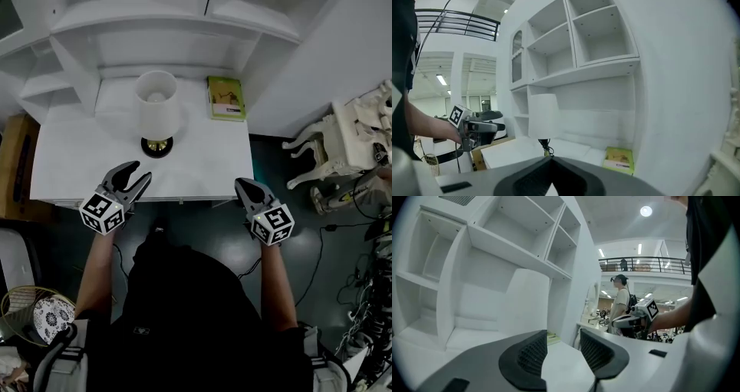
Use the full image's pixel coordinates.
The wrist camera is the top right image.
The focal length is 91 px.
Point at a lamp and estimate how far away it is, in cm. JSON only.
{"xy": [542, 114], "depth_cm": 34.4}
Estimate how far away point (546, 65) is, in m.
0.814
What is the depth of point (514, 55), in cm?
74.3
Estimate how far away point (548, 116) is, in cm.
34.5
